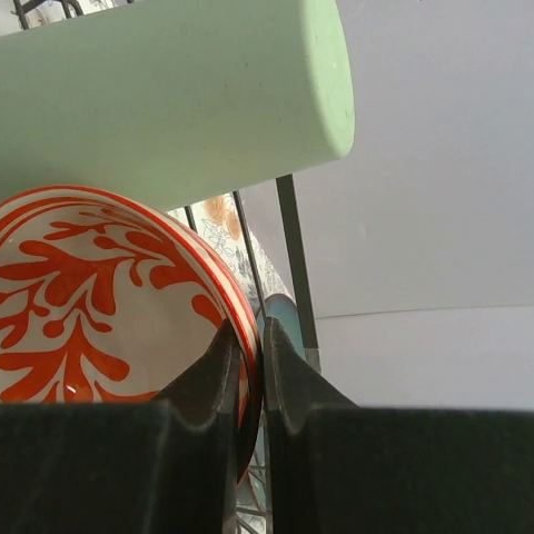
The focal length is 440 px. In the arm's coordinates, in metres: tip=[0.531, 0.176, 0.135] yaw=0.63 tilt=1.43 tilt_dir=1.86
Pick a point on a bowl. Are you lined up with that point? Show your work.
Bowl: at (85, 297)
Where the gripper would land, going straight down: (77, 342)
Error right in the picture ≈ -0.004 m
Error up in the picture ≈ 0.018 m
Picture right, in the arm's axes = (cos(yaw), sin(yaw)) = (cos(0.63), sin(0.63)) = (0.808, 0.589)
Picture up, in the arm's axes = (-sin(yaw), cos(yaw)) = (-0.589, 0.808)
Move = error right × picture right + error up × picture up = -0.004 × (0.808, 0.589) + 0.018 × (-0.589, 0.808) = (-0.014, 0.012) m
Goal = tip + move = (0.531, 0.176) + (-0.014, 0.012) = (0.517, 0.188) m
Length of the move = √((-0.014)² + 0.012²) = 0.018 m
Lined up (within 0.02 m)? 0.018 < 0.02, so yes
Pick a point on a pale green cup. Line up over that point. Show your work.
Pale green cup: at (169, 105)
Where the gripper would land, going straight down: (77, 342)
Error right in the picture ≈ -0.044 m (as if seen from straight overhead; perspective puts the point's pixel right of the landing spot)
Error up in the picture ≈ 0.062 m
Picture right, in the arm's axes = (cos(yaw), sin(yaw)) = (cos(0.63), sin(0.63)) = (0.808, 0.589)
Picture up, in the arm's axes = (-sin(yaw), cos(yaw)) = (-0.589, 0.808)
Move = error right × picture right + error up × picture up = -0.044 × (0.808, 0.589) + 0.062 × (-0.589, 0.808) = (-0.072, 0.024) m
Goal = tip + move = (0.531, 0.176) + (-0.072, 0.024) = (0.459, 0.200) m
Length of the move = √((-0.072)² + 0.024²) = 0.076 m
Lined up already (within 0.02 m)? 0.076 ≥ 0.02, so no
